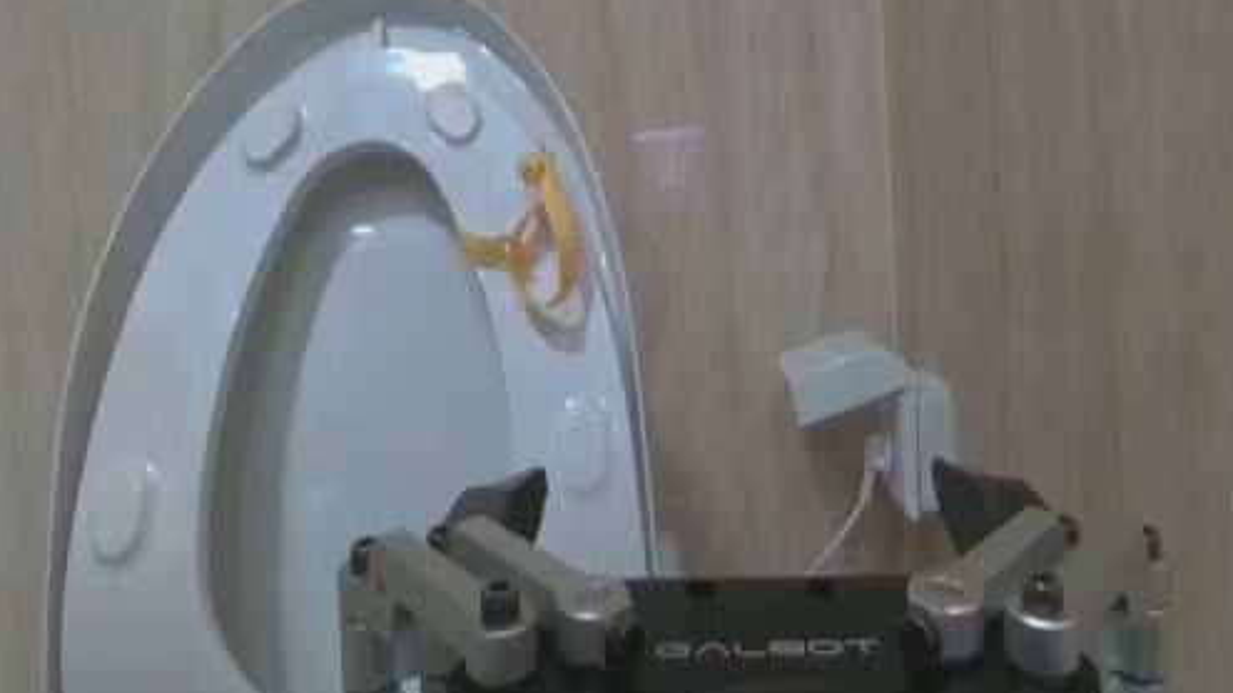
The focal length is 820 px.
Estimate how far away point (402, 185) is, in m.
0.587
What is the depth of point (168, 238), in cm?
55.0
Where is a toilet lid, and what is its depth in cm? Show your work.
Location: (297, 370)
Endpoints: (66, 403), (638, 403)
Span in the image = 638 − 66 = 572 px
Actual span ≈ 36.4 cm
Distance = focal length × actual span ÷ span in the image = 820 × 36.4 ÷ 572 = 52.2 cm
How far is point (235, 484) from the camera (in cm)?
53.4
